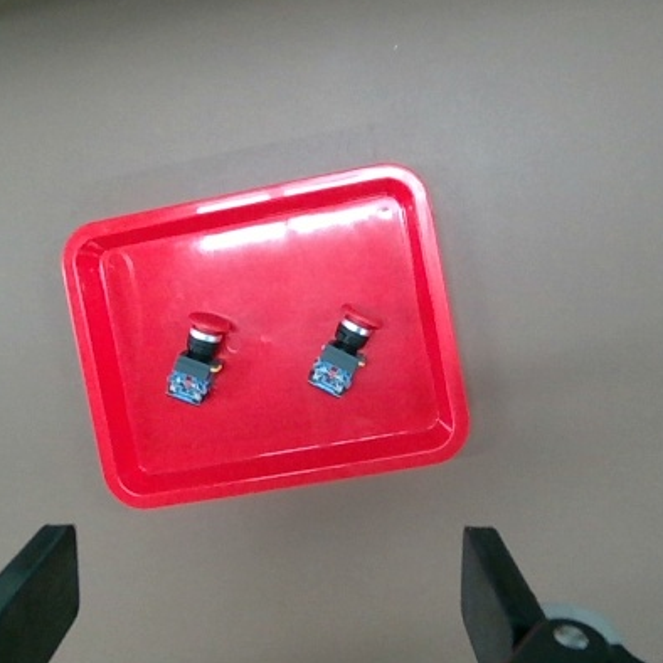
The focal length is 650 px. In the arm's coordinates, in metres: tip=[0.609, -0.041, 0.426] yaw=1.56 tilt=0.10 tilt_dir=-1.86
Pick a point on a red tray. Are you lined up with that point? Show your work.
Red tray: pixel (275, 248)
Where the gripper would land: (345, 338)
Offset right in the picture ≈ -0.065 m
Offset up in the picture ≈ 0.079 m
Picture right, in the arm's axes = (cos(yaw), sin(yaw)) = (cos(1.56), sin(1.56)) = (0.011, 1.000)
Picture up, in the arm's axes = (-sin(yaw), cos(yaw)) = (-1.000, 0.011)
Move = offset right * picture right + offset up * picture up = -0.065 * (0.011, 1.000) + 0.079 * (-1.000, 0.011) = (-0.080, -0.064) m
Target = tip + move = (0.609, -0.041) + (-0.080, -0.064) = (0.529, -0.105) m
Length of the move = sqrt((-0.080)^2 + (-0.064)^2) = 0.102 m
Lined up (within 0.02 m)? 0.102 >= 0.02, so no
